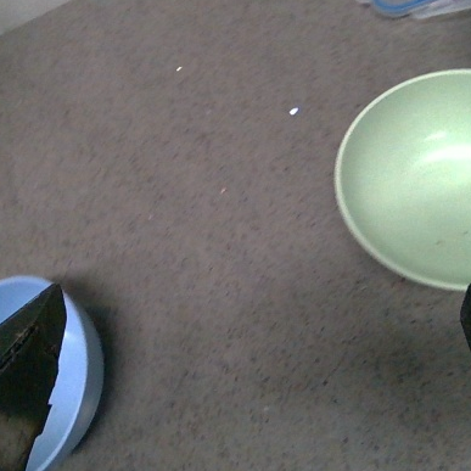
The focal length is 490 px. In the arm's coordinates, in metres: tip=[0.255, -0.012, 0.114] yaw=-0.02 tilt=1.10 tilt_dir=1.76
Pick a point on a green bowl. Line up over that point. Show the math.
Green bowl: pixel (470, 178)
Spot straight below the gripper: (362, 408)
Error right in the image ~ 0.084 m
Error up in the image ~ 0.130 m
Image right, in the arm's axes = (cos(yaw), sin(yaw)) = (cos(-0.02), sin(-0.02)) = (1.000, -0.020)
Image up, in the arm's axes = (-sin(yaw), cos(yaw)) = (0.020, 1.000)
Move = error right * image right + error up * image up = 0.084 * (1.000, -0.020) + 0.130 * (0.020, 1.000) = (0.087, 0.128) m
Target = tip + move = (0.255, -0.012) + (0.087, 0.128) = (0.342, 0.116) m
Length of the move = sqrt(0.087**2 + 0.128**2) = 0.155 m
Already lined up (within 0.02 m)? 0.155 >= 0.02, so no
